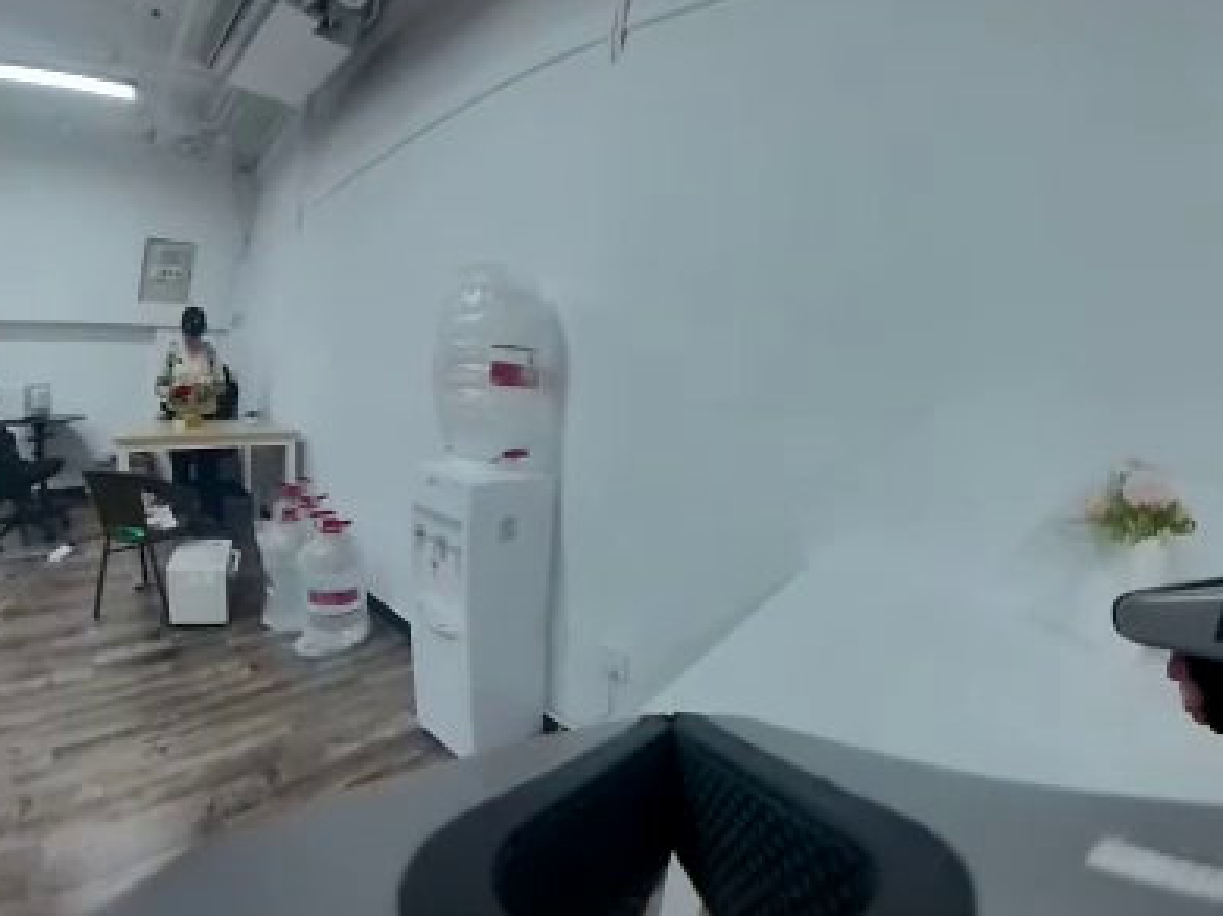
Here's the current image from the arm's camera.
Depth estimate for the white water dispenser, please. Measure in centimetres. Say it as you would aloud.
one hundred eight centimetres
